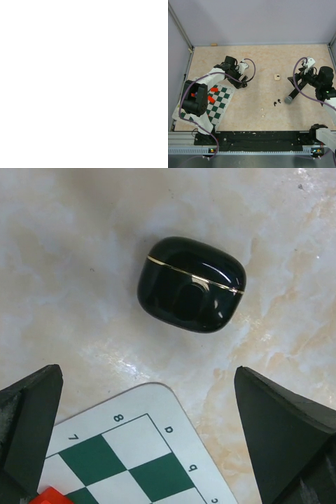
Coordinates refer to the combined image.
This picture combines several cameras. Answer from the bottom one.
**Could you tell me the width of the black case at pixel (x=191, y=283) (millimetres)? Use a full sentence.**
Side to side, the width of the black case at pixel (x=191, y=283) is about 52 millimetres.

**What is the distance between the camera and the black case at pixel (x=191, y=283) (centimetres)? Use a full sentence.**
Looking through the camera, the black case at pixel (x=191, y=283) is about 14.9 centimetres away.

